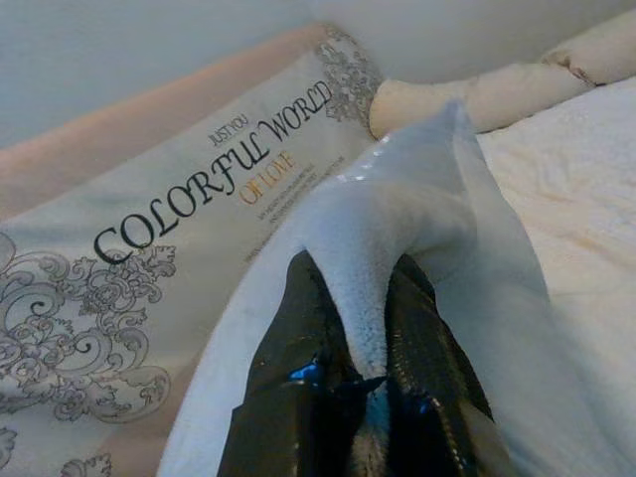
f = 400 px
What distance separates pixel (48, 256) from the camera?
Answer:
22.3 inches
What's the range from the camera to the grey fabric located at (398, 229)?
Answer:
3.7 inches
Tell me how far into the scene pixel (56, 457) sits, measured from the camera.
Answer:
19.8 inches
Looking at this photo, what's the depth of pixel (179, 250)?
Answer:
26.9 inches
